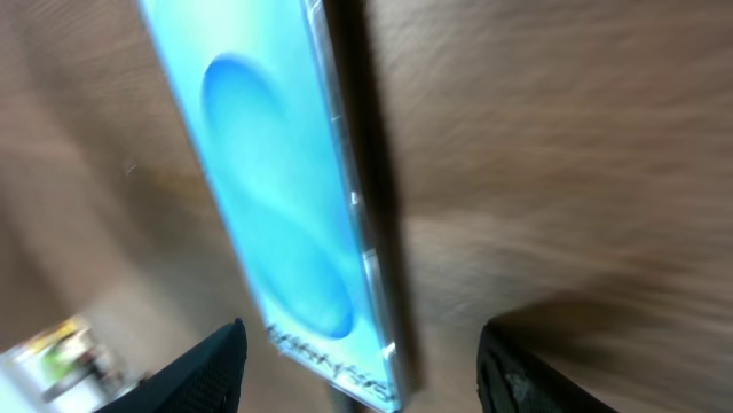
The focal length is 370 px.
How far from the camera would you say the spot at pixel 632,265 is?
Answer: 66 millimeters
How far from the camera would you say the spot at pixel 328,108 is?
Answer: 79 millimeters
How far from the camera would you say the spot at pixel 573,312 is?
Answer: 78 millimeters
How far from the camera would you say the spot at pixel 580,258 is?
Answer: 72 millimeters
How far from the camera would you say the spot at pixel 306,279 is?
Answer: 119 millimeters
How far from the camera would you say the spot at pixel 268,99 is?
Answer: 89 millimeters
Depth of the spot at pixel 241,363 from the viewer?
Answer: 92 millimeters
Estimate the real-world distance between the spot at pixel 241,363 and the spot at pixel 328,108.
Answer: 65 millimeters
